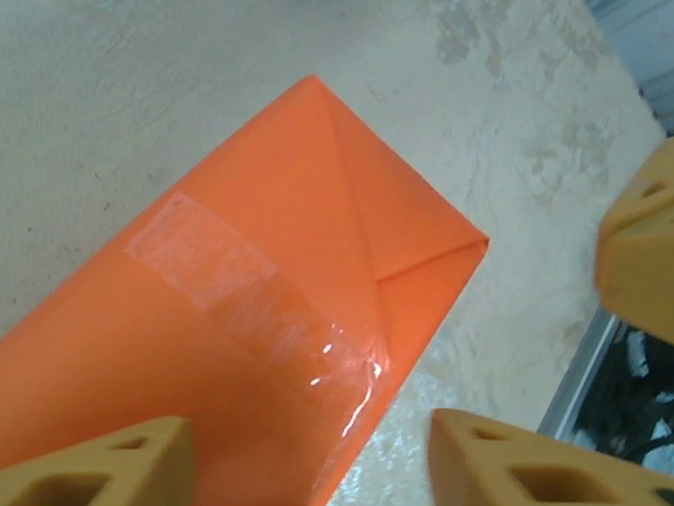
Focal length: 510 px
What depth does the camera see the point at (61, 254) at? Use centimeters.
about 22.3 cm

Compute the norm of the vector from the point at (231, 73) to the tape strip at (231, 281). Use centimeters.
about 21.5 cm

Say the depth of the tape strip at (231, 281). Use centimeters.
about 10.4 cm

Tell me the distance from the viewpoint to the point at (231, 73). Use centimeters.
about 28.6 cm

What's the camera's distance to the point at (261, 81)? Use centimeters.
about 29.5 cm

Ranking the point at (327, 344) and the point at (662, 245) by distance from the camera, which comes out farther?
the point at (327, 344)

